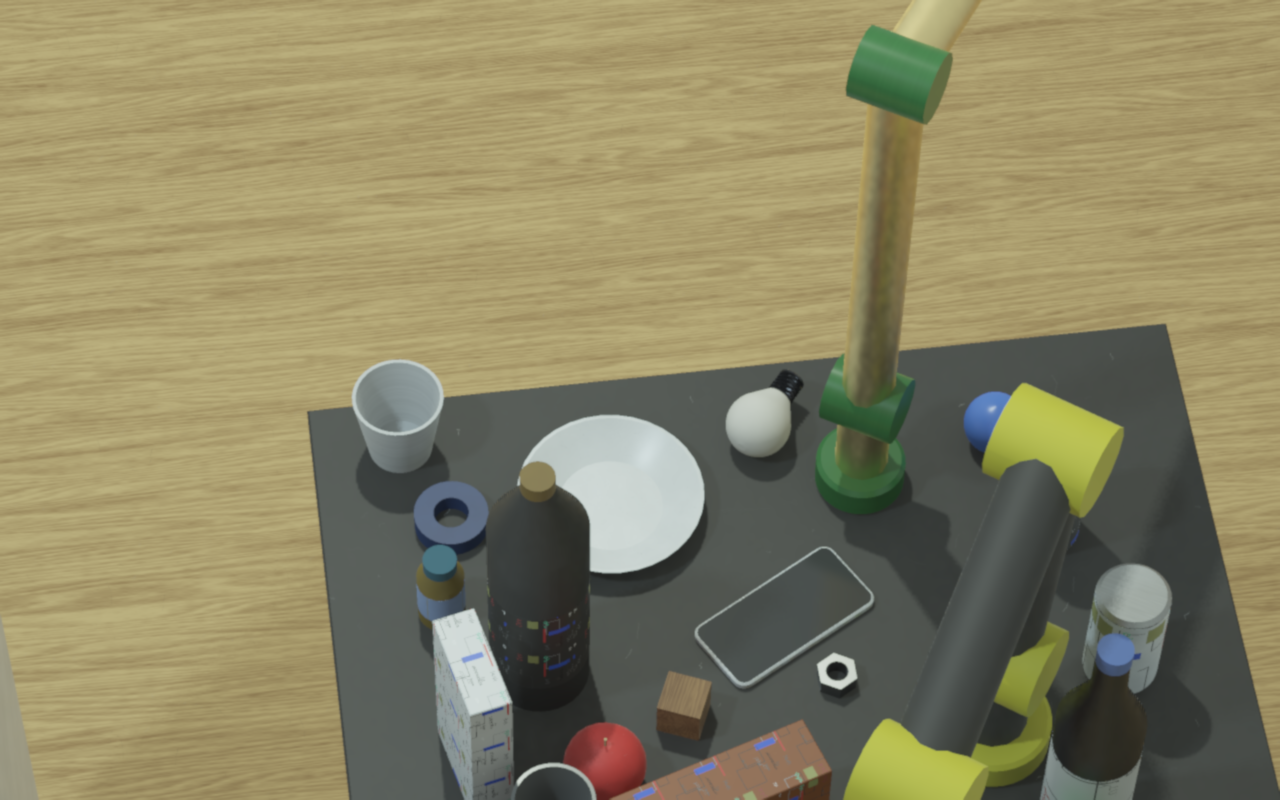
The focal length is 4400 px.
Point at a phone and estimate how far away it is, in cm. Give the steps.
Position in the image: (784, 617)
Edge pixels: (715, 662), (852, 572)
Size in the image = sqrt((852 - 715)^2 + (662 - 572)^2) = 164 px
Actual size ≈ 15.4 cm
Depth = focal length * actual size / size in the image = 4400 * 15.4 / 164 = 413.2 cm
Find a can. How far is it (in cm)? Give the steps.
Position in the image: (1130, 614)
Edge pixels: (1090, 618), (1164, 634)
Size in the image = sqrt((1164 - 1090)^2 + (634 - 618)^2) = 76 px
Actual size ≈ 6.5 cm
Depth = focal length * actual size / size in the image = 4400 * 6.5 / 76 = 376.3 cm
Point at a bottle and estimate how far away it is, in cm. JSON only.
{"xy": [440, 585], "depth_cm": 384.5}
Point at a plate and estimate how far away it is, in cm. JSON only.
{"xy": [626, 487], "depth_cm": 398.3}
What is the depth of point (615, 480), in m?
3.987
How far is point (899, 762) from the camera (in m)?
3.402
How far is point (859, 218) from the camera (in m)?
3.652
